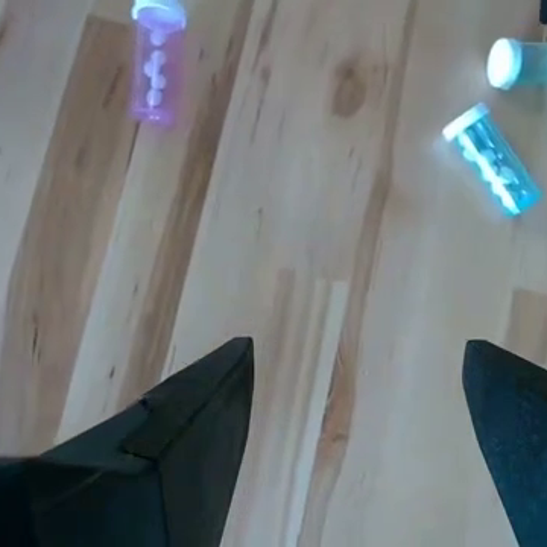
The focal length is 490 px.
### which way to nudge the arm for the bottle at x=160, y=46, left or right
Left

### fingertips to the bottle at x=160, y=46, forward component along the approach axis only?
20.4cm

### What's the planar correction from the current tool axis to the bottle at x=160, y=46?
Left 10.2cm and up 8.3cm

